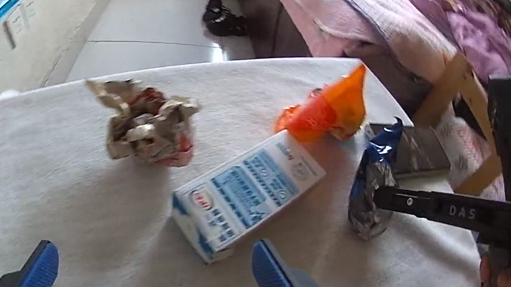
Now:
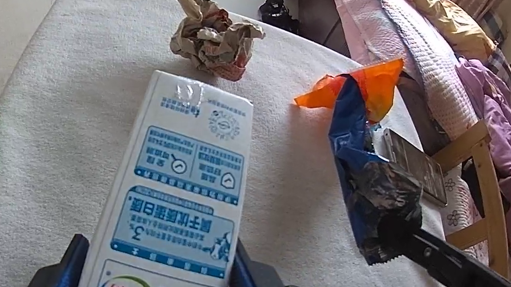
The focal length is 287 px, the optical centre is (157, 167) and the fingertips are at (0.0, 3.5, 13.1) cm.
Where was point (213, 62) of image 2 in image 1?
[155, 157]
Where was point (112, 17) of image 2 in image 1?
[45, 130]
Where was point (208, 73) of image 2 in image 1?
[156, 167]
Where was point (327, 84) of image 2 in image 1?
[289, 123]
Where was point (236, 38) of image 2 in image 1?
[169, 127]
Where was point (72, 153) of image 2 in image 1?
out of view
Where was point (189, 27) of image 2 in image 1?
[119, 125]
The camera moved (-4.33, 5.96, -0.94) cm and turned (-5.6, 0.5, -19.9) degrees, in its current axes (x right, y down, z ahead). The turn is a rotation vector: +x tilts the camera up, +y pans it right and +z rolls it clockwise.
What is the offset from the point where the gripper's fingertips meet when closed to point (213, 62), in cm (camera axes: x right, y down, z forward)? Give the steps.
Match in image 1: (155, 157)
Lens distortion: too large to triangulate
Depth by eye ≈ 22.6 cm
Right of the camera ≈ 4.7 cm
Down from the camera ≈ -8.9 cm
From the fingertips = (right, down, depth) - fingertips = (4.7, -8.9, 22.6) - (0.0, 3.5, 13.1) = (4.7, -12.4, 9.5) cm
Would closing now pinch that exact spot? no
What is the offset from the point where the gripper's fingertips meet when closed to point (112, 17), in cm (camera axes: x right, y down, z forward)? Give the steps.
Match in image 1: (45, 130)
Lens distortion: large, but it mostly cancels out here
Without the rotation = (45, 130) rotated by (5.6, -0.5, 19.9) degrees = (64, 64)
Shift in x = 64 - 112 = -48 px
Pixels from centre = 64 - 157 = -93 px
Depth = (focal length * move right - pixels from centre * move ahead) / shift = (287 * (-4.33) - (-93) * (-0.94)) / (-48) = (-1242.71 - 87.42) / (-48) = -1330.13 / (-48) = 27.7 cm
Right of the camera ≈ -4.8 cm
Down from the camera ≈ -16.3 cm
From the fingertips = (right, down, depth) - fingertips = (-4.8, -16.3, 27.7) - (0.0, 3.5, 13.1) = (-4.8, -19.8, 14.6) cm
Would closing now pinch that exact spot? no
